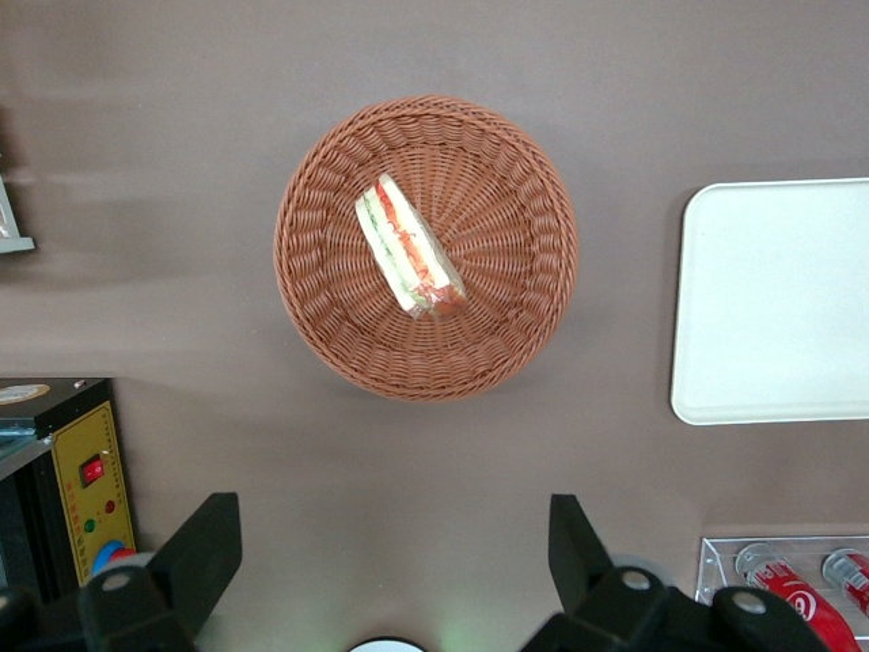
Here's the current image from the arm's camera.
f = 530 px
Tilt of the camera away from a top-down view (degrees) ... 13
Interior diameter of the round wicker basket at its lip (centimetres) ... 27
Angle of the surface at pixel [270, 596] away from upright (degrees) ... 90
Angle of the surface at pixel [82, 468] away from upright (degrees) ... 1
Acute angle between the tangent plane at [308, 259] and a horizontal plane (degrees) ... 58
